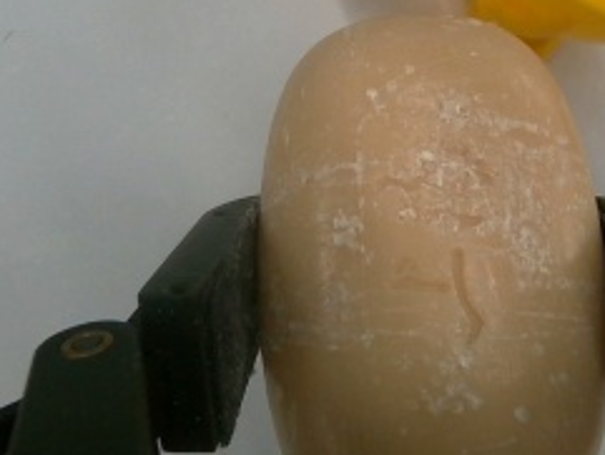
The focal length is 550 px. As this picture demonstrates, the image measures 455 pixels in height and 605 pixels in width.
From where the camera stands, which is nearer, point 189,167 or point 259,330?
point 259,330

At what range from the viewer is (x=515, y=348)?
0.220 feet

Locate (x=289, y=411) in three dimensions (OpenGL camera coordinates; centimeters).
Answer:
(-0.1, -2.6, -7.9)

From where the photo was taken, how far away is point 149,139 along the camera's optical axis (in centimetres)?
16.6

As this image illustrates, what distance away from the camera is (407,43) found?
8.0 cm

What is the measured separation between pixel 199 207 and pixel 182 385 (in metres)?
0.095

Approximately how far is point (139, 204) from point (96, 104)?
0.111 ft

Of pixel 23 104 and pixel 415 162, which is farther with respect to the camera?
pixel 23 104

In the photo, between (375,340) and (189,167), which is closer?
(375,340)

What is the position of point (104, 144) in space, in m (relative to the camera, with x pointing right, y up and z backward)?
(-0.056, 0.024, -0.166)

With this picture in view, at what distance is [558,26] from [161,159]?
0.116 metres

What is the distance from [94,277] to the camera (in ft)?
0.521

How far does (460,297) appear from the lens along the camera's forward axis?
0.068 metres

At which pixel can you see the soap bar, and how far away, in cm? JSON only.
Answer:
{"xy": [435, 272], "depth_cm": 6.9}

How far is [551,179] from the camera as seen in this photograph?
0.239 feet

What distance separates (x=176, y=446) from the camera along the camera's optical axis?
73 mm

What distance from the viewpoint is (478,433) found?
6.6 centimetres

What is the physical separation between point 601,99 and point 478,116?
0.373 ft
